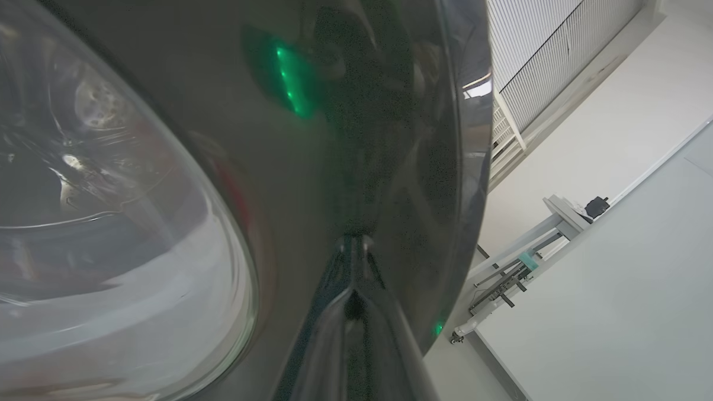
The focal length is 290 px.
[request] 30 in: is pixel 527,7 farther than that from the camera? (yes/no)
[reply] yes
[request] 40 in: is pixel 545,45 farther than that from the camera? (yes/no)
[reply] yes
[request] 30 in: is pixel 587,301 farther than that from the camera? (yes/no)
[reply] yes
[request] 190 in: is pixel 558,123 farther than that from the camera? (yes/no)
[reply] no
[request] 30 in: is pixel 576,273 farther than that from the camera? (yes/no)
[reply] yes
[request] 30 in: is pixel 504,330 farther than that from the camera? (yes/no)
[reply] yes
